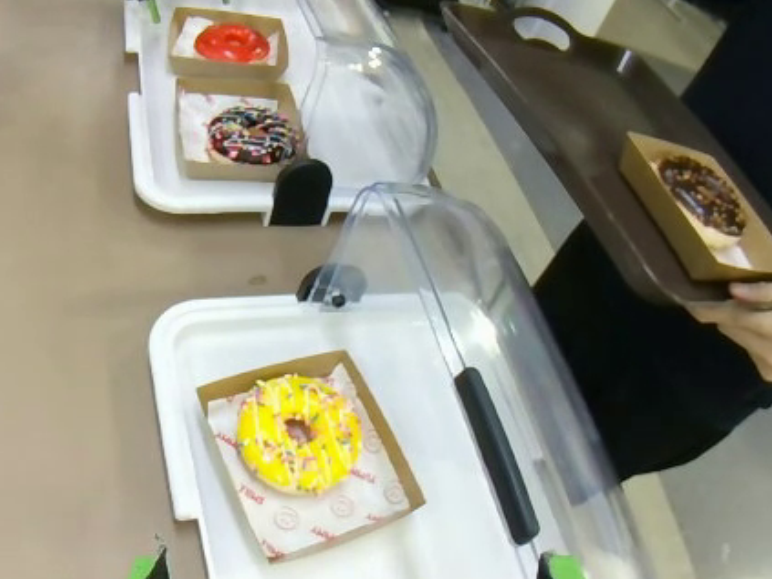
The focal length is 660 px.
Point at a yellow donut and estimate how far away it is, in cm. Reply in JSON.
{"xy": [296, 426], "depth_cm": 48.5}
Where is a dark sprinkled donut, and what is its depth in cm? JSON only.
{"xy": [252, 136], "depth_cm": 62.4}
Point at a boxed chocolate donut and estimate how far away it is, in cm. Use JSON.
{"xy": [687, 176], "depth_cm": 42.7}
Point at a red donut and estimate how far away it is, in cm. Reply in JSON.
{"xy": [227, 42], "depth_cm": 72.0}
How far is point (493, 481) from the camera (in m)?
0.313
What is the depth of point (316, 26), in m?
0.512
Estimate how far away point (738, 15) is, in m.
0.497
